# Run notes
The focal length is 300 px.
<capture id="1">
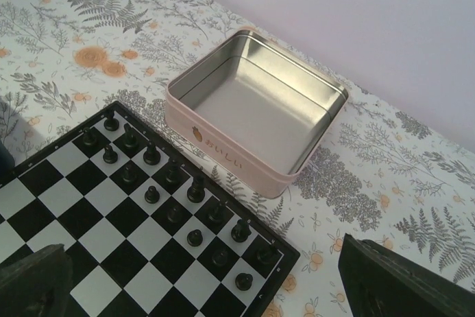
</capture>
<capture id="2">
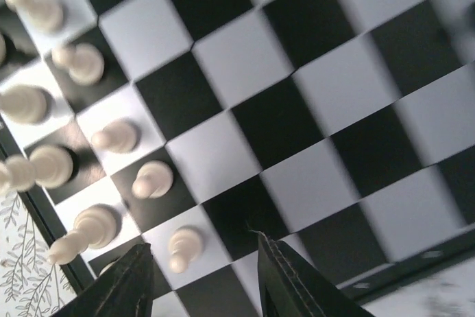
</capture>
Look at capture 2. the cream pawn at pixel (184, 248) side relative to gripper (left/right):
left
